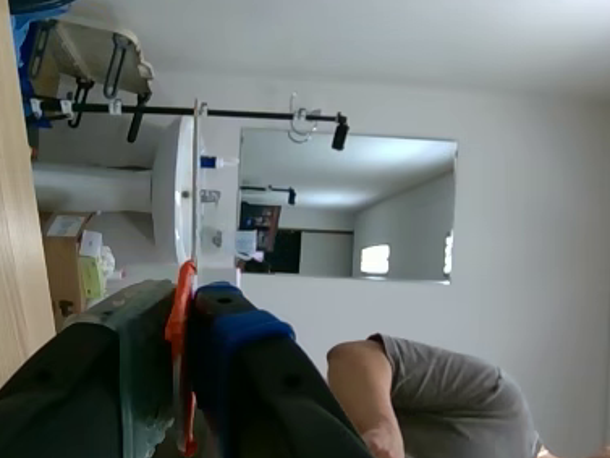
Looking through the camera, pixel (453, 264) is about 2.6 m away.
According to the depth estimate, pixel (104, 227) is 2.3 m from the camera.
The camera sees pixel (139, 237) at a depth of 2.3 m.
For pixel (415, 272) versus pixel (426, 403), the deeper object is pixel (415, 272).
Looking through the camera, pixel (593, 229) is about 2.7 m away.
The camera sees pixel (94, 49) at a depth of 2.0 m.
